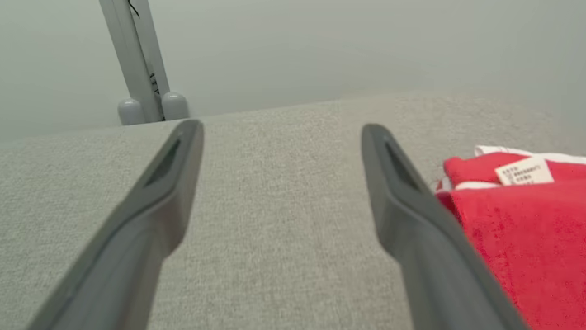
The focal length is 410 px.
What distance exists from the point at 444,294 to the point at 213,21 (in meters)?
0.590

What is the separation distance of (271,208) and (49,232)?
144 mm

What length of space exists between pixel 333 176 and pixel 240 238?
0.081m

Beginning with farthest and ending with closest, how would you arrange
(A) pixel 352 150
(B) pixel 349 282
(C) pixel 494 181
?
(A) pixel 352 150, (B) pixel 349 282, (C) pixel 494 181

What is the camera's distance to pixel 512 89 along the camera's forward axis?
712 mm

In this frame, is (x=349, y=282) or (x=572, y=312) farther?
(x=349, y=282)

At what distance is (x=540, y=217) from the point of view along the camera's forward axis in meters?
0.161

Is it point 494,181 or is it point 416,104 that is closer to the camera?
point 494,181

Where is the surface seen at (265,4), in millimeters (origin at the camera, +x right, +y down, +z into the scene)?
(-42, -241, 579)

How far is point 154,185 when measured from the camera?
8.4 centimetres

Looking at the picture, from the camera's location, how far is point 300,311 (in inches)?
8.35

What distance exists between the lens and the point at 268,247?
24.4 cm

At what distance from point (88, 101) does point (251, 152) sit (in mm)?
449

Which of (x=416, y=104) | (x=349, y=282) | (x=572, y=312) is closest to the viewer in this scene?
(x=572, y=312)

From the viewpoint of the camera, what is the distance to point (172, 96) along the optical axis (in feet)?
2.150

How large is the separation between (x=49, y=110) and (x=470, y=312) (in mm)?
729

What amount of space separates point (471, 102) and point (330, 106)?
0.435 feet

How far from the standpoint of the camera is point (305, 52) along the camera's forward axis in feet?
2.080

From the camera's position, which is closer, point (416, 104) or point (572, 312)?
point (572, 312)

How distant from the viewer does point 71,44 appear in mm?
583

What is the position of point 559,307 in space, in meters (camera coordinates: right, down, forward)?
(0.095, 0.051, 0.151)

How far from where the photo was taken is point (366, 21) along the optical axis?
61.1cm

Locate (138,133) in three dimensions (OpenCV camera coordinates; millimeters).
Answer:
(-145, -30, 373)
